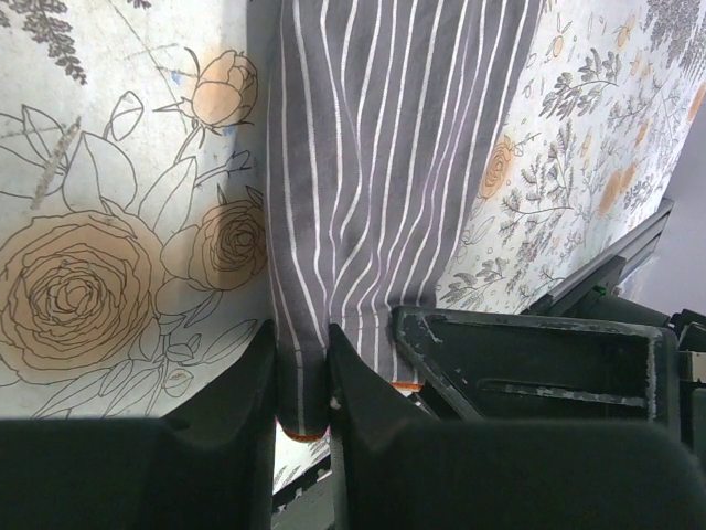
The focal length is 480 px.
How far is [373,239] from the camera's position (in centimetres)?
15.0

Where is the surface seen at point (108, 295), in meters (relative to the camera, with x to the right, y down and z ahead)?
(-0.056, 0.007, 0.104)

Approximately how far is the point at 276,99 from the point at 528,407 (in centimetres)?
12.5

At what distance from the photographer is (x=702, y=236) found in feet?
2.106

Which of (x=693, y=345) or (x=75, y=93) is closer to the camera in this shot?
(x=75, y=93)

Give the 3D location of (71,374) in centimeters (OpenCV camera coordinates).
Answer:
(-6.6, 2.6, 10.4)

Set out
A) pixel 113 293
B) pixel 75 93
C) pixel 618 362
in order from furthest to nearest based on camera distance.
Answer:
pixel 618 362
pixel 113 293
pixel 75 93

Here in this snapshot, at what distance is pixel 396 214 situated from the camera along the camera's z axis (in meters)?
0.154

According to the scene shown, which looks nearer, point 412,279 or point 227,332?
point 227,332

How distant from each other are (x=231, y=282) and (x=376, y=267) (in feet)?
0.161

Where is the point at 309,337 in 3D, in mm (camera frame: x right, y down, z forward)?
(-12, 19, 125)

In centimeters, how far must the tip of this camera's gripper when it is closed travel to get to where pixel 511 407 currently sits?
7.4

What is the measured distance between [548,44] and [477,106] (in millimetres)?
92

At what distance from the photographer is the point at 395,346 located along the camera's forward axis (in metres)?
0.170

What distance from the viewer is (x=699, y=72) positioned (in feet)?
1.553

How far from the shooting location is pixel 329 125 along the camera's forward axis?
0.402 ft

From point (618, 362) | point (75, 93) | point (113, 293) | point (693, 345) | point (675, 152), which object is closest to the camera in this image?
point (75, 93)

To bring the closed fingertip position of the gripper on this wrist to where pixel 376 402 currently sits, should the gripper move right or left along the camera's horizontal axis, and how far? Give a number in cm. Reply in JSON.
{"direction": "right", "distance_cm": 2.0}

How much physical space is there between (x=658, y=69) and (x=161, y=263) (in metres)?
0.401

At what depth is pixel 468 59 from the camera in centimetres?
15.0

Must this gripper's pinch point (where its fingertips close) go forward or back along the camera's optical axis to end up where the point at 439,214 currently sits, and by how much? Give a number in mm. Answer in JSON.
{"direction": "forward", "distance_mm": 20}

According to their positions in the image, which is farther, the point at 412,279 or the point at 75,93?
the point at 412,279

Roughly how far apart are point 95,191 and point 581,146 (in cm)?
29.7

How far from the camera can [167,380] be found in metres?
0.126

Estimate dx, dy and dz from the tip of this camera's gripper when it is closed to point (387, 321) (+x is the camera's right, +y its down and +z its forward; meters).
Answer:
(0.027, 0.000, 0.022)

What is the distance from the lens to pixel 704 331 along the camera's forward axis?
362 millimetres
